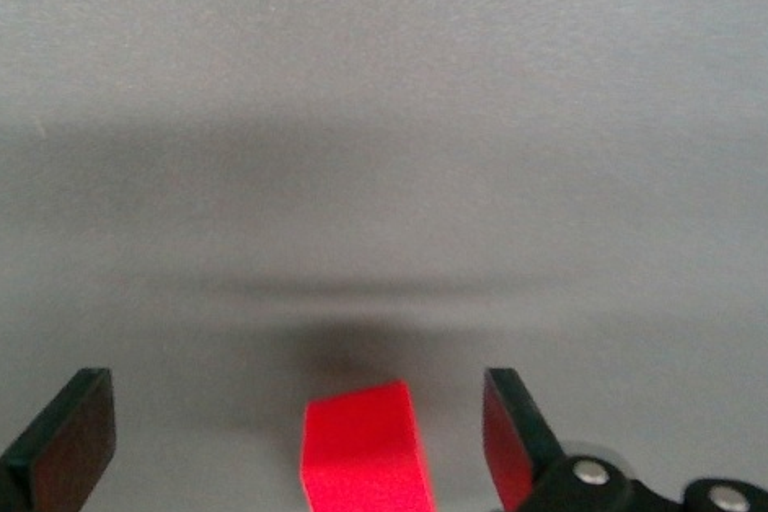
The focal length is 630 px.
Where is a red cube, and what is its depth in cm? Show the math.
Pixel: (364, 468)
Opposite edges: (305, 487), (424, 463)
Size in pixels = sqrt((424 - 305)^2 + (487 - 463)^2) = 121 px
True size ≈ 3.4 cm
Depth = focal length * true size / size in pixels = 630 * 3.4 / 121 = 17.7 cm
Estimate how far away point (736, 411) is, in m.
0.214
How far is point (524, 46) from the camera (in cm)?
19.0
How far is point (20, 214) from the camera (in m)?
0.202
